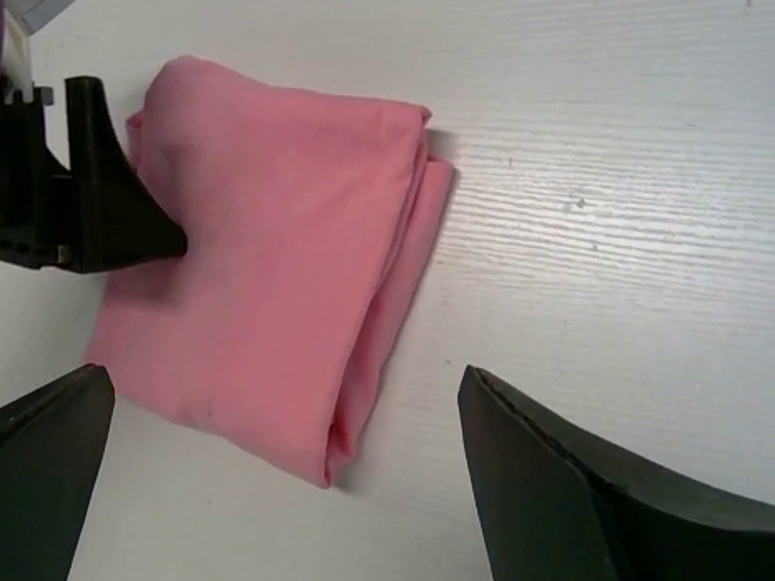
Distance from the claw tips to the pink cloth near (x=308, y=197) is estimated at 22 centimeters.
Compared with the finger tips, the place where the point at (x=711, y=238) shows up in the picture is higher.
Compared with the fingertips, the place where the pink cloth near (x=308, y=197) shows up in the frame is higher.
